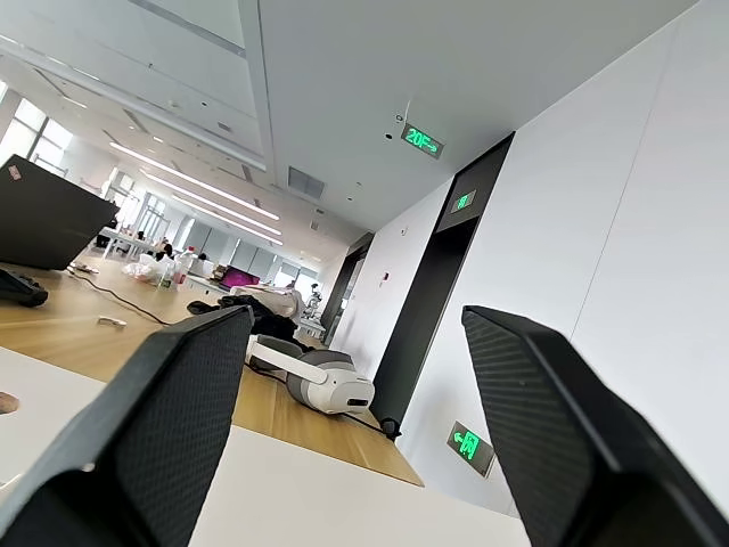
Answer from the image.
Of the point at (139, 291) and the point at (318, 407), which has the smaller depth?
the point at (318, 407)
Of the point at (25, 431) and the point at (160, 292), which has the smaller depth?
the point at (25, 431)
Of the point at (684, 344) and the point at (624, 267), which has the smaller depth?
the point at (684, 344)
